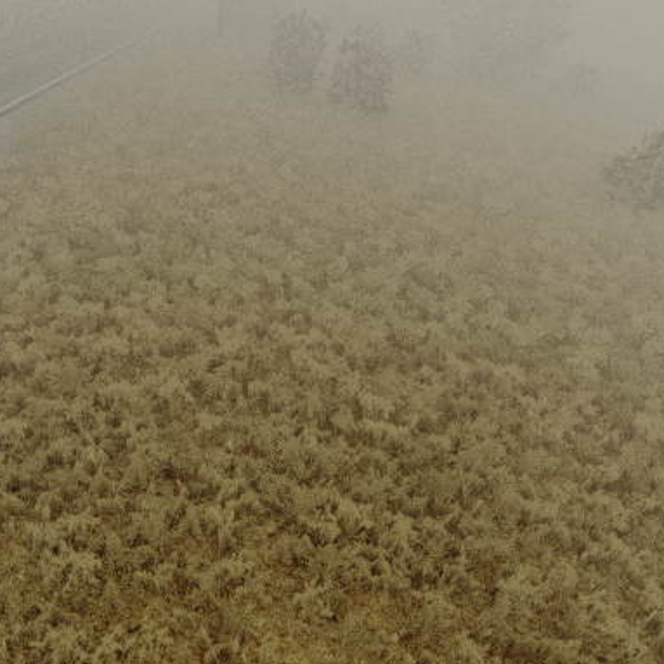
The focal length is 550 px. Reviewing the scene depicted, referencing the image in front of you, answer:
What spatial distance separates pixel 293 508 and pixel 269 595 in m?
1.20

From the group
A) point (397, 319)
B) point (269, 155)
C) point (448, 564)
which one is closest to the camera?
point (448, 564)

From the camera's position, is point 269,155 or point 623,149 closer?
point 269,155

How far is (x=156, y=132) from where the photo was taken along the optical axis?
66.4 feet

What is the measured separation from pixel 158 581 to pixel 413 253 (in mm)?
10206

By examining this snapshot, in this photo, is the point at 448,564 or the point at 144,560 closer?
the point at 144,560

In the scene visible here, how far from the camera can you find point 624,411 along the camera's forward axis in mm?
10476

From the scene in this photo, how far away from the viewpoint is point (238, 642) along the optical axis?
20.6 feet

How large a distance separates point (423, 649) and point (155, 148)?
1702 cm

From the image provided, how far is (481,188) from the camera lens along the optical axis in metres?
20.6

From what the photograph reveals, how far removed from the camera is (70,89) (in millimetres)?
23859

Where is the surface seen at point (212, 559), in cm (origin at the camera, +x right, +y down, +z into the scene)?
(-158, 297, 709)

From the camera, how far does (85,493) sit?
711 cm

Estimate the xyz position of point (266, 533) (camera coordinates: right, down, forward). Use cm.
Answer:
(-93, 278, 757)

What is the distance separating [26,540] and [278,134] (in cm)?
1875

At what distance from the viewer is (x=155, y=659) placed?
590cm

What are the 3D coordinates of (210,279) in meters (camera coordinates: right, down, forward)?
(-2.65, -1.11, 11.80)

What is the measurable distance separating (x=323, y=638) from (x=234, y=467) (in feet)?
9.24

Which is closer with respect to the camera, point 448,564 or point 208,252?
point 448,564

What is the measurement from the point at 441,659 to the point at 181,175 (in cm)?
1459

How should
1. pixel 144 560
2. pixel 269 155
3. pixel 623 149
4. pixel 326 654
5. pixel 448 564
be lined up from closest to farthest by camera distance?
pixel 326 654, pixel 144 560, pixel 448 564, pixel 269 155, pixel 623 149

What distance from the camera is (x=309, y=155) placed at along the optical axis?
2083 cm
